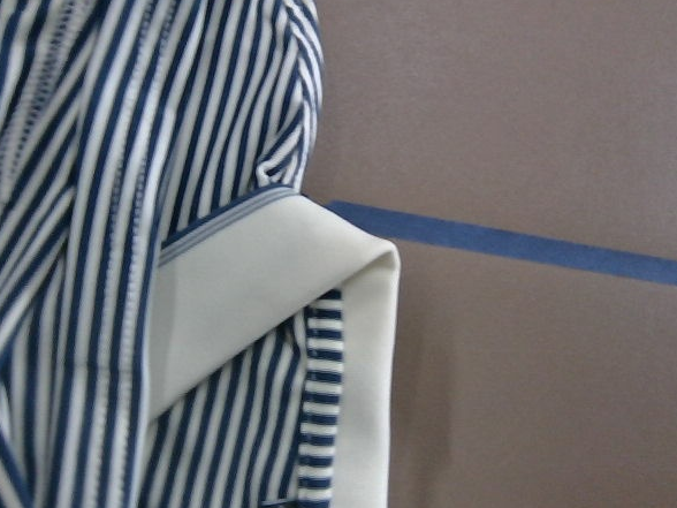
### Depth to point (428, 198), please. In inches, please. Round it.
approx. 8 inches

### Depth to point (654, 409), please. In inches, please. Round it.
approx. 8 inches

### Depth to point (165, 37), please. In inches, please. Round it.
approx. 7 inches

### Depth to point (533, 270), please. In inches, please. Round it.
approx. 8 inches

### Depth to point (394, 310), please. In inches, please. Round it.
approx. 7 inches

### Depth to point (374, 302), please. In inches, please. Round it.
approx. 7 inches

